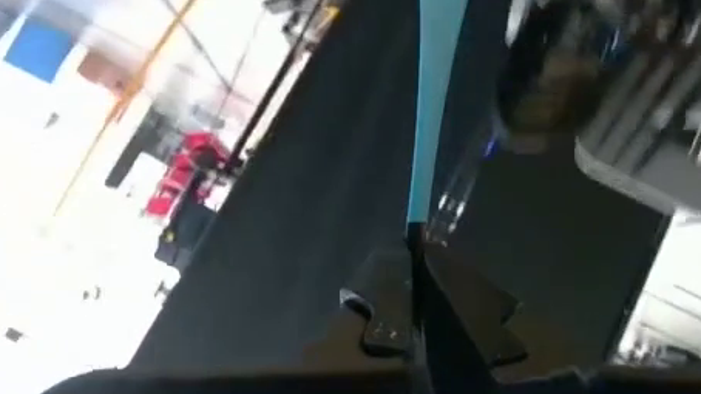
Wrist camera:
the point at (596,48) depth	0.173m
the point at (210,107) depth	4.525m
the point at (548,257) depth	1.159m
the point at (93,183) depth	4.074m
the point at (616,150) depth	0.167m
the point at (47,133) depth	4.500m
